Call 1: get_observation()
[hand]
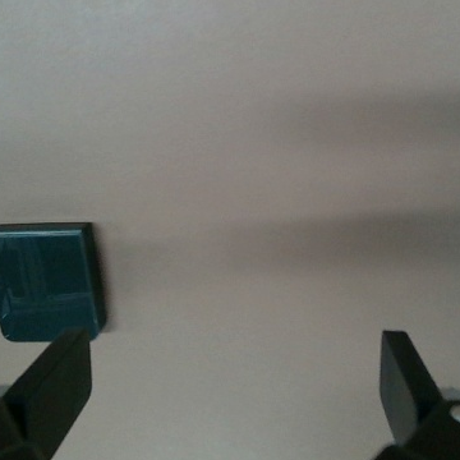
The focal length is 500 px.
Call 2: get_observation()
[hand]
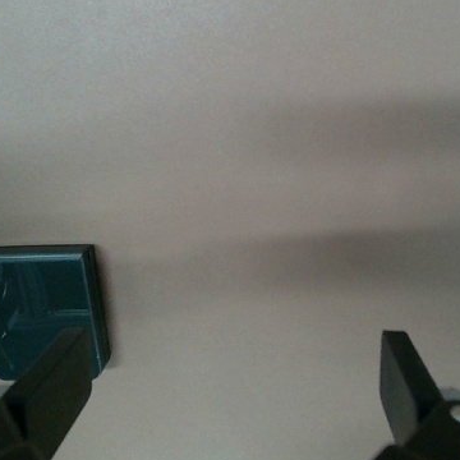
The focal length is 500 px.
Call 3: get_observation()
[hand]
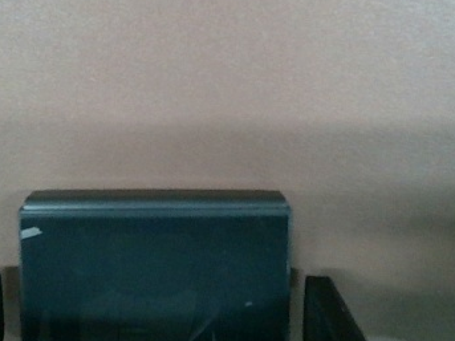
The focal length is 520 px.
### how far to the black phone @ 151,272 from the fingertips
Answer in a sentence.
Measured at the fingertips, my distance to the black phone @ 151,272 is 3.0 centimeters.

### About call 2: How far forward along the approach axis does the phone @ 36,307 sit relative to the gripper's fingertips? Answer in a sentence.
Projected onto the approach axis, the distance from the fingertips to the phone @ 36,307 comes to 12.1 centimeters.

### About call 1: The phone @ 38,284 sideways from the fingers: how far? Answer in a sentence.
The side offset from the fingertips to the phone @ 38,284 works out to 14.4 centimeters left.

